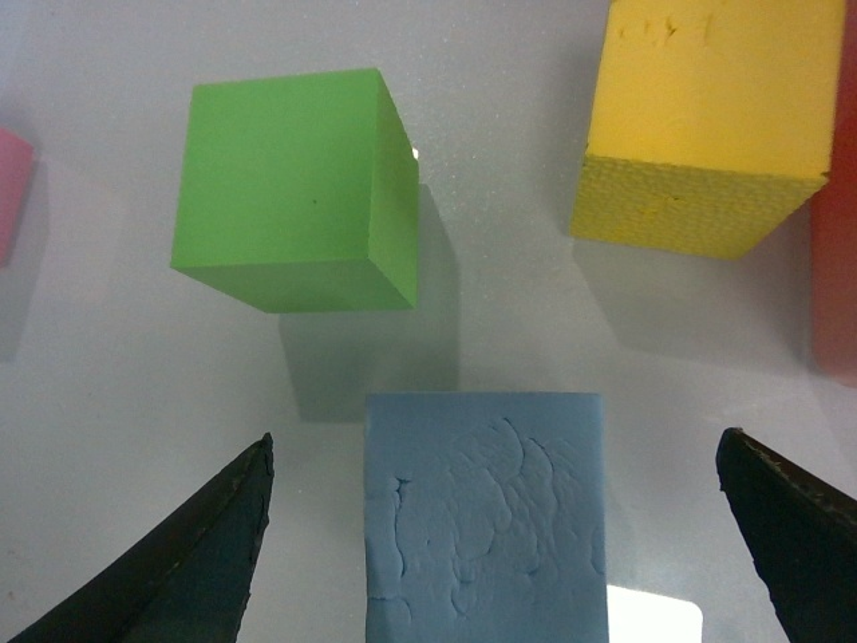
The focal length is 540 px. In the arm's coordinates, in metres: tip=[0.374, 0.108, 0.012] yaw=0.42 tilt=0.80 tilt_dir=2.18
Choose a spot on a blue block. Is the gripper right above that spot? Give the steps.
Blue block: pixel (484, 509)
Going straight down, the gripper lands at: (484, 452)
Error right in the picture ~ 0.000 m
Error up in the picture ~ -0.013 m
Picture right, in the arm's axes = (cos(yaw), sin(yaw)) = (cos(0.42), sin(0.42)) = (0.913, 0.408)
Picture up, in the arm's axes = (-sin(yaw), cos(yaw)) = (-0.408, 0.913)
Move = error right * picture right + error up * picture up = 0.000 * (0.913, 0.408) + (-0.013) * (-0.408, 0.913) = (0.005, -0.012) m
Goal = tip + move = (0.374, 0.108) + (0.005, -0.012) = (0.379, 0.096) m
Length of the move = sqrt(0.005**2 + (-0.012)**2) = 0.013 m
Lined up (within 0.02 m)? 0.013 < 0.02, so yes
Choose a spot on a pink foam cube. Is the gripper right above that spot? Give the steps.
Pink foam cube: pixel (16, 153)
Going straight down, the gripper lands at: (484, 452)
Error right in the picture ~ -0.218 m
Error up in the picture ~ 0.133 m
Picture right, in the arm's axes = (cos(yaw), sin(yaw)) = (cos(0.42), sin(0.42)) = (0.913, 0.408)
Picture up, in the arm's axes = (-sin(yaw), cos(yaw)) = (-0.408, 0.913)
Move = error right * picture right + error up * picture up = -0.218 * (0.913, 0.408) + 0.133 * (-0.408, 0.913) = (-0.253, 0.032) m
Goal = tip + move = (0.374, 0.108) + (-0.253, 0.032) = (0.121, 0.140) m
Length of the move = sqrt((-0.253)**2 + 0.032**2) = 0.255 m
Lined up (within 0.02 m)? 0.255 >= 0.02, so no
